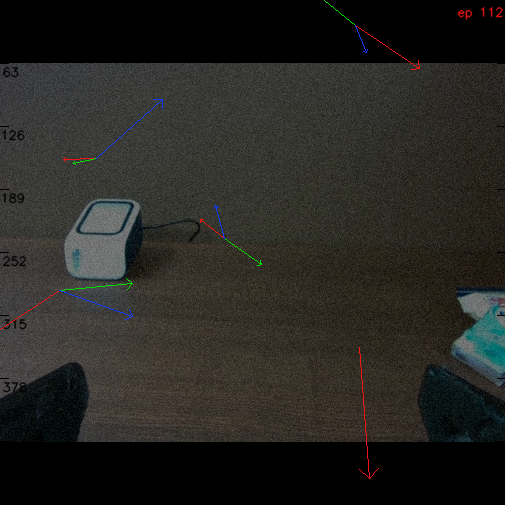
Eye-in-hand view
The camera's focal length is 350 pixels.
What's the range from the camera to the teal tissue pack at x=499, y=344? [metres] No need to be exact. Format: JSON {"estimate_m": 0.35}
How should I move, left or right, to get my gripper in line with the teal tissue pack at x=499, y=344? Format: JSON {"estimate": "right"}
